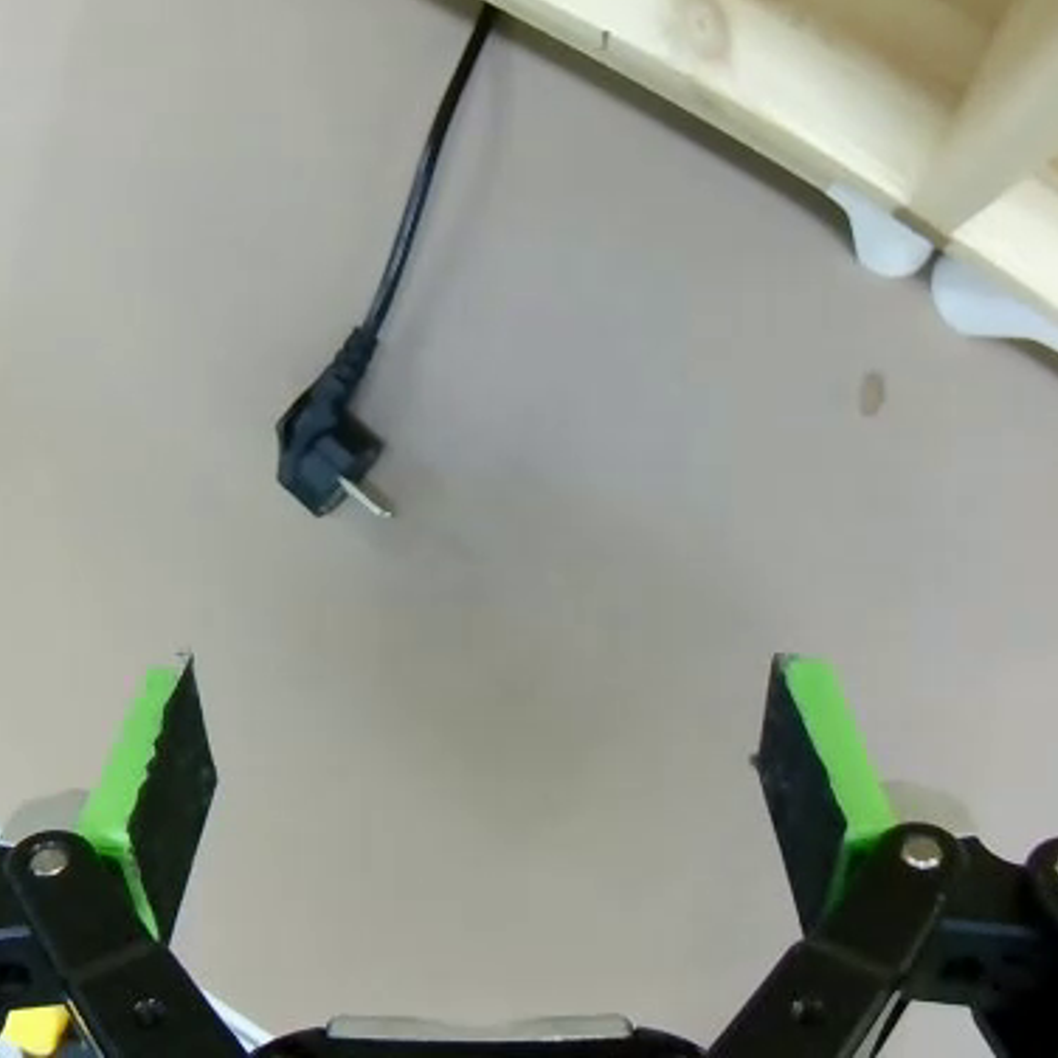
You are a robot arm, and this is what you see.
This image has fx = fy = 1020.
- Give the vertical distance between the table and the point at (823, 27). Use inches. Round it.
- Its height is 3 inches.
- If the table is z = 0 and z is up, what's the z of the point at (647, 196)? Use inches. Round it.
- Its height is 0 inches.
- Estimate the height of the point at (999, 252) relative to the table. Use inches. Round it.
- It's 3 inches up.
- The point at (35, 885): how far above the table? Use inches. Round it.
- Its height is 12 inches.
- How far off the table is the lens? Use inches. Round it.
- It's 15 inches up.
